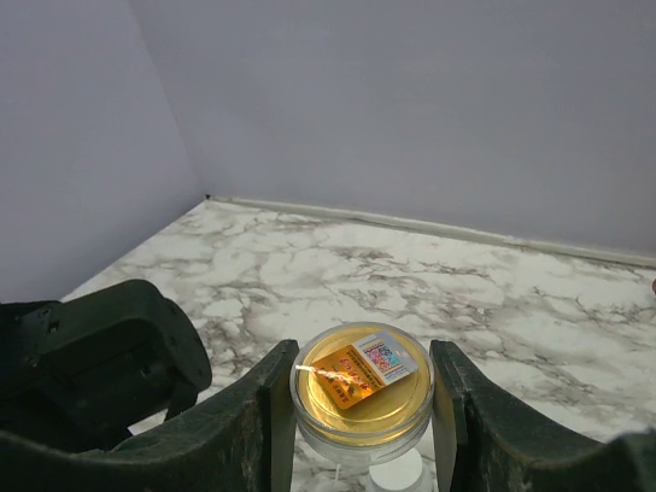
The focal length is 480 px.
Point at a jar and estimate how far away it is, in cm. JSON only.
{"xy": [368, 433], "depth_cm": 12.0}
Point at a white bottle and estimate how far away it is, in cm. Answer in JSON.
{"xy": [400, 487], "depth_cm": 32.4}
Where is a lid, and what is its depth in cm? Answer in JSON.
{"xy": [387, 415], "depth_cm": 12.2}
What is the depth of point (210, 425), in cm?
8.3
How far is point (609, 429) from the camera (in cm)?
43.8
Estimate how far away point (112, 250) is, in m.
0.803
